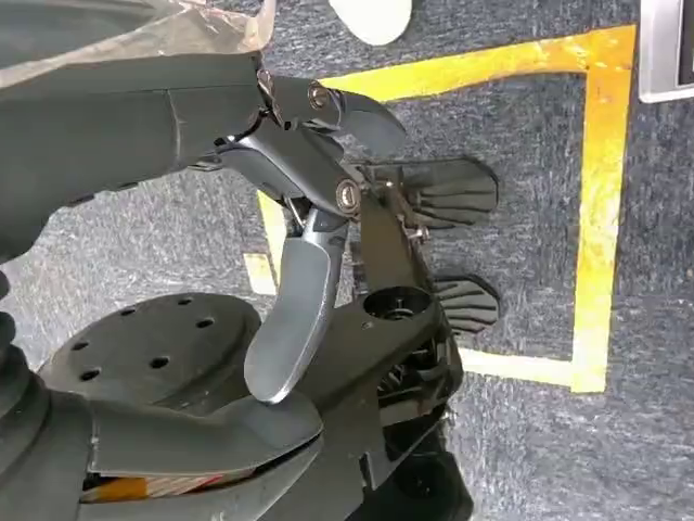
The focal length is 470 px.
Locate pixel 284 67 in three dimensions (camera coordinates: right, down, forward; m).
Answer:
(-0.091, -0.278, 0.667)

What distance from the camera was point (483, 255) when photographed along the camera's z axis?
2.171ft

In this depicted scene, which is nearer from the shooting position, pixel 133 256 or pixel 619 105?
pixel 619 105

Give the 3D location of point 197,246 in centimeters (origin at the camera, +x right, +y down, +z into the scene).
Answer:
(-29.5, -2.7, 90.4)

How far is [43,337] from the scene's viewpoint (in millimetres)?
1334

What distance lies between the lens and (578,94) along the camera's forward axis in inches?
21.07

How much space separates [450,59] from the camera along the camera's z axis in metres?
0.572

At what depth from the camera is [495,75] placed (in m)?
0.561

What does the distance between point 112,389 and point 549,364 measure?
0.645m

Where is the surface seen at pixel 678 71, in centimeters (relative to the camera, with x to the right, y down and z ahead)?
(34.1, -19.5, 49.1)

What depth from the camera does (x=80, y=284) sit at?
1.137m

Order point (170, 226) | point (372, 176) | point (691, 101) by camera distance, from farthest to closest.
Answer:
point (170, 226)
point (372, 176)
point (691, 101)

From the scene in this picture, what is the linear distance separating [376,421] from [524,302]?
0.463 m

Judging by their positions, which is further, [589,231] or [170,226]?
[170,226]

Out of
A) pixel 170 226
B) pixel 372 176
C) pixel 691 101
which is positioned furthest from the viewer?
pixel 170 226

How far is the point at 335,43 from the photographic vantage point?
24.50 inches

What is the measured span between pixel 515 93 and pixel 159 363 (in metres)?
0.516

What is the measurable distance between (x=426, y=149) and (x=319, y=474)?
0.486m

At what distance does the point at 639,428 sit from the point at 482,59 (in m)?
0.557

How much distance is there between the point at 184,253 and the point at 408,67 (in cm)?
57.4

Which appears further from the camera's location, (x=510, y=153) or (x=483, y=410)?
(x=483, y=410)

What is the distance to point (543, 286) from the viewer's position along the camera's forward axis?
645 millimetres

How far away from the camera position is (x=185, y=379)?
0.628ft
